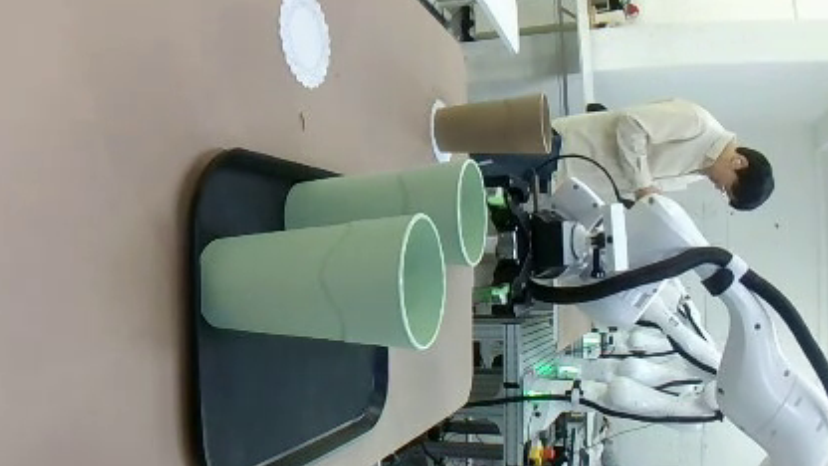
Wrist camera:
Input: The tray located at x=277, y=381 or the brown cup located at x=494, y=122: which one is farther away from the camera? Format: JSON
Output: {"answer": "brown cup"}
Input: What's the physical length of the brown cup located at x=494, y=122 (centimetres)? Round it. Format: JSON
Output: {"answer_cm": 17}
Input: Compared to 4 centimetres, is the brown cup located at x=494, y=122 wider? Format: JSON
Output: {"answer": true}
